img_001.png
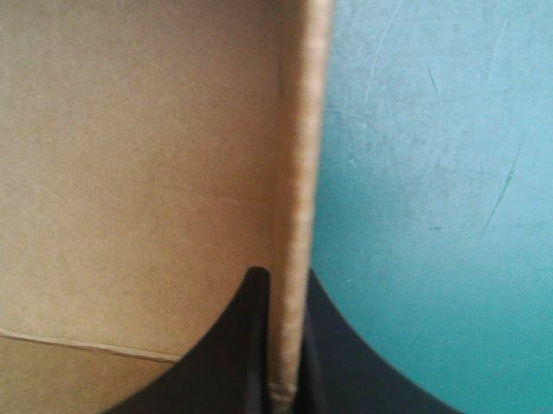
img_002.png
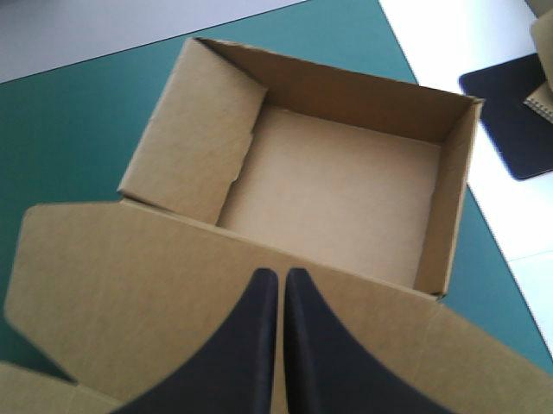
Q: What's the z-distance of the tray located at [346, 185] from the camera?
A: about 470 millimeters
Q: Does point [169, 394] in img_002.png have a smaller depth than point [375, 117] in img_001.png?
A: yes
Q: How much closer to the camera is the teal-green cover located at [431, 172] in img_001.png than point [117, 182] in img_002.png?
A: 318 millimeters
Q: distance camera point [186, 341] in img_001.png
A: about 197 millimeters
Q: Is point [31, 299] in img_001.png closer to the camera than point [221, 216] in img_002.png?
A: yes
